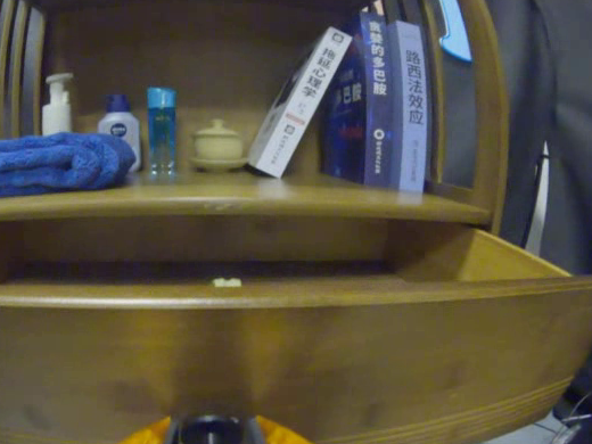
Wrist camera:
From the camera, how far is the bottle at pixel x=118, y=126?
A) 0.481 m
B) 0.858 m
A) 0.481 m
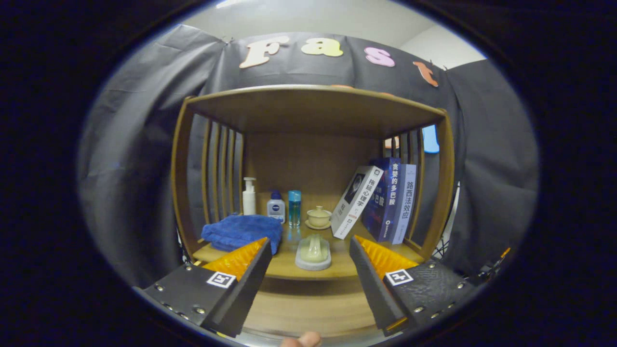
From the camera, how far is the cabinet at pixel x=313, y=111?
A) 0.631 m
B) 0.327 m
B) 0.327 m
